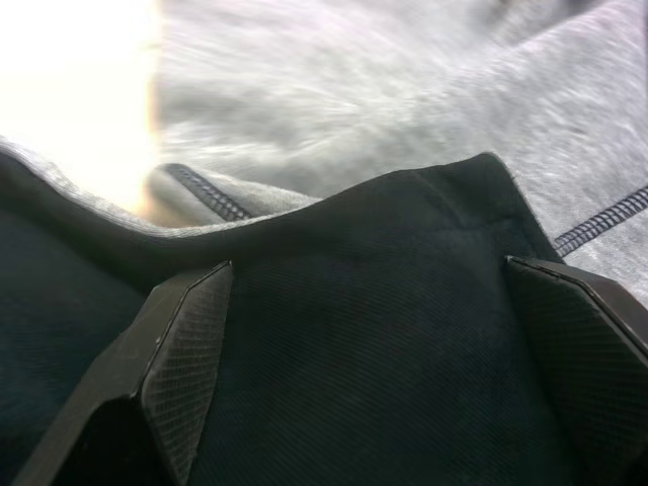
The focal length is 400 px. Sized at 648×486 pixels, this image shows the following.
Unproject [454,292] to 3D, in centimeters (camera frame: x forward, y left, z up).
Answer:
(9.5, -3.1, -1.1)

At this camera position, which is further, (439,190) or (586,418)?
(439,190)

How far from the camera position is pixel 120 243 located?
0.096 m

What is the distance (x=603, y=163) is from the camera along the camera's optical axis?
117 mm

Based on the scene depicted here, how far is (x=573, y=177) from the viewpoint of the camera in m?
0.116

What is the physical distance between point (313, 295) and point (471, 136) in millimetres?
69

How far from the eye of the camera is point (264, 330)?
0.094 meters

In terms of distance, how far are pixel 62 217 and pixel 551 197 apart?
0.433ft

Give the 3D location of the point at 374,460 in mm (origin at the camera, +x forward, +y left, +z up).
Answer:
(77, -10, -42)

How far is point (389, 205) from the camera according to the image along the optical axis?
0.100 meters

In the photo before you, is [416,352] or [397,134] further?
[397,134]

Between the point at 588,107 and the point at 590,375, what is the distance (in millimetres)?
90

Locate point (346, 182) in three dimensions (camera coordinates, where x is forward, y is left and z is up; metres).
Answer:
(0.119, -0.007, 0.018)

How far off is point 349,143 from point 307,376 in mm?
72

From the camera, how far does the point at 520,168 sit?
4.56 inches

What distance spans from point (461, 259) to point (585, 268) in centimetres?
4.3

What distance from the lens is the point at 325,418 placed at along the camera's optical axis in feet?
0.267

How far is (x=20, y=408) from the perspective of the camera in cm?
7.3

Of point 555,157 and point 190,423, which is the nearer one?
point 190,423

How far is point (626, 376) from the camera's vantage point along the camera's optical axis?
0.206 ft

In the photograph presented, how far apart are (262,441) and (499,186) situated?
86 mm
